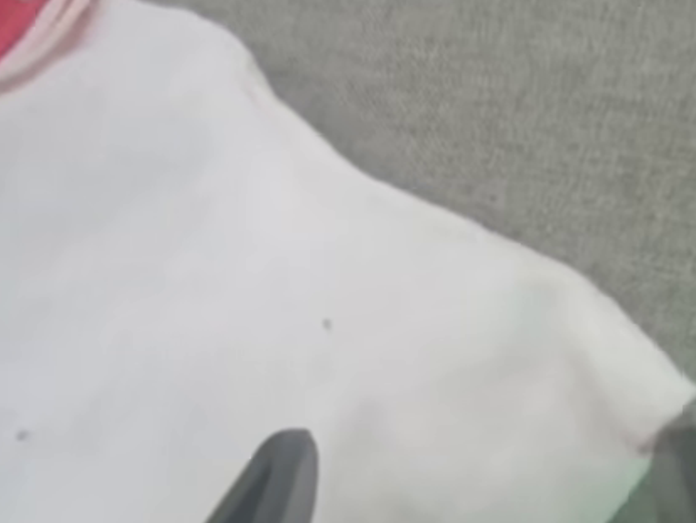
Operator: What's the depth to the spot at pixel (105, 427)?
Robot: Approx. 0.124 m
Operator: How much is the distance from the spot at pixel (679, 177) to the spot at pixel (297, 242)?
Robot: Approx. 0.062 m
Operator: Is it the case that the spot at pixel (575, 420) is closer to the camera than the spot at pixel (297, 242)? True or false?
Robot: True
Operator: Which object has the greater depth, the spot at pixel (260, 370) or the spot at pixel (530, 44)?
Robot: The spot at pixel (530, 44)
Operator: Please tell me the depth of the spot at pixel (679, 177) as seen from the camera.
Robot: Approx. 0.130 m
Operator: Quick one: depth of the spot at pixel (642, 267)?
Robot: Approx. 0.125 m
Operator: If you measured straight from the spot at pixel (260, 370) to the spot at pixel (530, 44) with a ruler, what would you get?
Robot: Approx. 0.076 m
